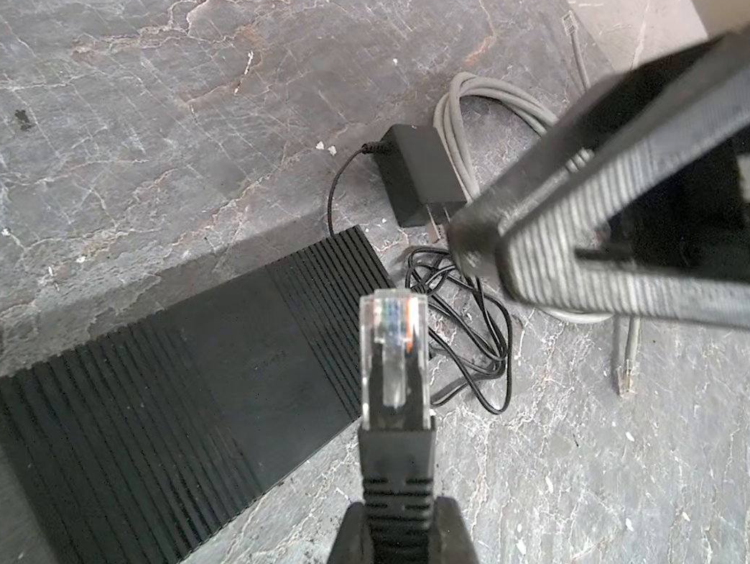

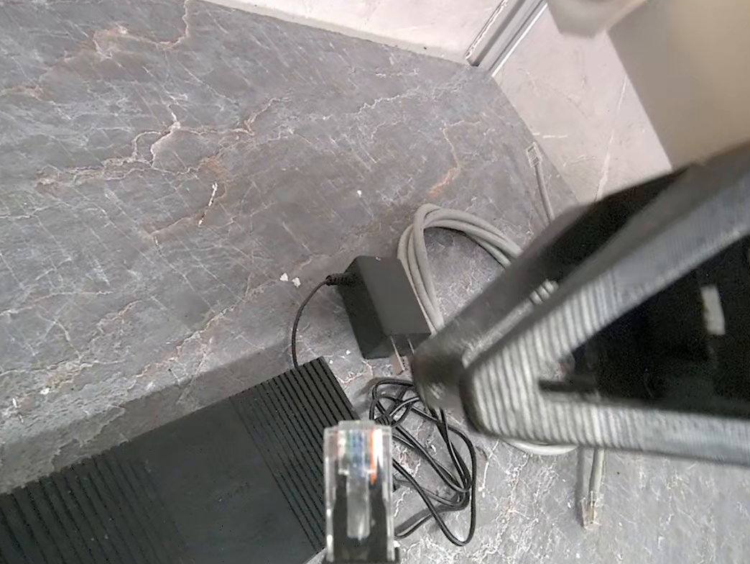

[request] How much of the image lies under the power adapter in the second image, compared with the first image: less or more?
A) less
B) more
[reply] A)
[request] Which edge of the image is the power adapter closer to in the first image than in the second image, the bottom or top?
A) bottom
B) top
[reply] B)
